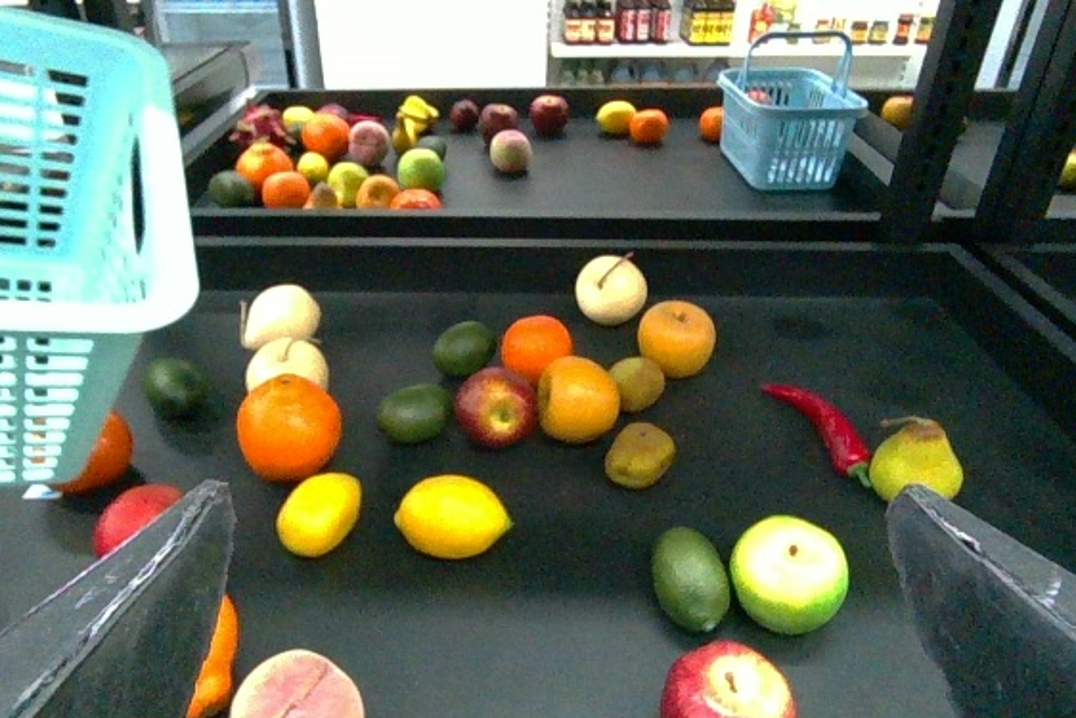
Question: From this photo, how wide is the smaller yellow fruit? (Unit: cm)
Answer: Best guess: 8.0 cm.

Question: In this picture, how far from the camera is the lemon? (Unit: cm)
Answer: Depth: 62.1 cm.

Question: So how far is the small blue basket near (793, 127) from the lemon near (452, 519)? (Unit: cm)
Answer: Around 102.2 cm, point to point.

Question: Jaw opening for the lemon? (Unit: cm)
Answer: Approximately 8.1 cm.

Question: Could you work out the distance between the black shelf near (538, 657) and the pear near (916, 456)? (Unit: cm)
Answer: Approximately 37.1 cm.

